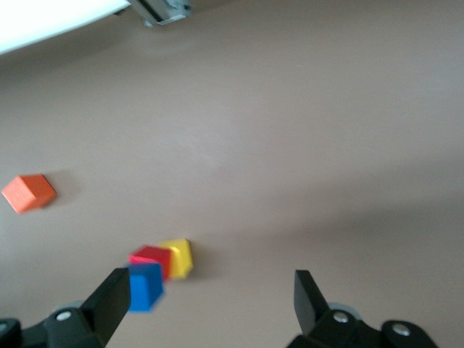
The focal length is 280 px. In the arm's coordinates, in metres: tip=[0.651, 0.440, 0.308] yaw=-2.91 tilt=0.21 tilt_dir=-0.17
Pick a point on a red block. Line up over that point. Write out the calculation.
Red block: pixel (151, 255)
Going straight down, the gripper lands at: (261, 203)
Gap right in the image ≈ -0.161 m
Gap up in the image ≈ -0.070 m
Image right, in the arm's axes = (cos(yaw), sin(yaw)) = (cos(-2.91), sin(-2.91)) = (-0.973, -0.230)
Image up, in the arm's axes = (-sin(yaw), cos(yaw)) = (0.230, -0.973)
Move = gap right × image right + gap up × image up = -0.161 × (-0.973, -0.230) + (-0.070) × (0.230, -0.973) = (0.141, 0.105) m
Goal = tip + move = (0.651, 0.440) + (0.141, 0.105) = (0.792, 0.545) m
Length of the move = √(0.141² + 0.105²) = 0.176 m
Already lined up (within 0.02 m)? 0.176 ≥ 0.02, so no
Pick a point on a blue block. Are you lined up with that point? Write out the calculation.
Blue block: pixel (146, 288)
Going straight down, the gripper lands at: (261, 203)
Gap right in the image ≈ -0.138 m
Gap up in the image ≈ -0.091 m
Image right, in the arm's axes = (cos(yaw), sin(yaw)) = (cos(-2.91), sin(-2.91)) = (-0.973, -0.230)
Image up, in the arm's axes = (-sin(yaw), cos(yaw)) = (0.230, -0.973)
Move = gap right × image right + gap up × image up = -0.138 × (-0.973, -0.230) + (-0.091) × (0.230, -0.973) = (0.113, 0.120) m
Goal = tip + move = (0.651, 0.440) + (0.113, 0.120) = (0.764, 0.560) m
Length of the move = √(0.113² + 0.120²) = 0.165 m
Lined up (within 0.02 m)? 0.165 ≥ 0.02, so no
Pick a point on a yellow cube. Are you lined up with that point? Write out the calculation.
Yellow cube: pixel (179, 257)
Going straight down, the gripper lands at: (261, 203)
Gap right in the image ≈ -0.129 m
Gap up in the image ≈ -0.082 m
Image right, in the arm's axes = (cos(yaw), sin(yaw)) = (cos(-2.91), sin(-2.91)) = (-0.973, -0.230)
Image up, in the arm's axes = (-sin(yaw), cos(yaw)) = (0.230, -0.973)
Move = gap right × image right + gap up × image up = -0.129 × (-0.973, -0.230) + (-0.082) × (0.230, -0.973) = (0.107, 0.109) m
Goal = tip + move = (0.651, 0.440) + (0.107, 0.109) = (0.758, 0.549) m
Length of the move = √(0.107² + 0.109²) = 0.153 m
Lined up (within 0.02 m)? 0.153 ≥ 0.02, so no
